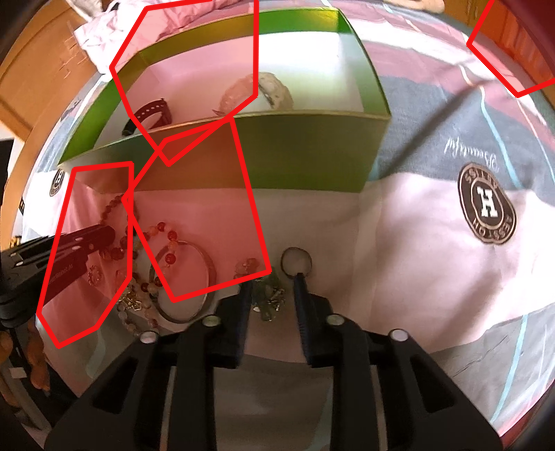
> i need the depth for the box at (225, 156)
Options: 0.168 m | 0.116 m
0.116 m
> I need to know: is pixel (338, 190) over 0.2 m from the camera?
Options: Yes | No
No
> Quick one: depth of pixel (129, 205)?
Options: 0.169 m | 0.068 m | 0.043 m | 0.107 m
0.169 m
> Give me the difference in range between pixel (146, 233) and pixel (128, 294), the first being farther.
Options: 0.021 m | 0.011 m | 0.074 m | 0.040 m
0.021 m
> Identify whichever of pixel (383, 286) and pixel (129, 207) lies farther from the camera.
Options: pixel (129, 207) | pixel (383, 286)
pixel (129, 207)
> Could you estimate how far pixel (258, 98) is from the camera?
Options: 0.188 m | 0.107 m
0.188 m
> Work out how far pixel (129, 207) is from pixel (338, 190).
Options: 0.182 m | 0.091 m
0.182 m
